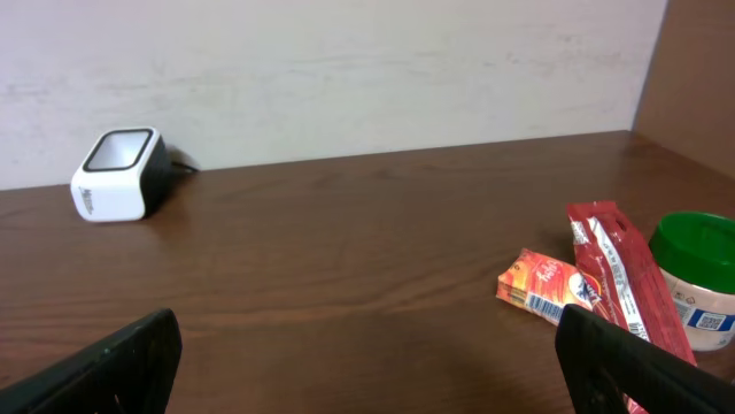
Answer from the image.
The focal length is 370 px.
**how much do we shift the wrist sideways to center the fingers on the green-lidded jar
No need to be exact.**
right: 228 mm

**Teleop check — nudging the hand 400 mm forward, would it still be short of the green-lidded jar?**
no

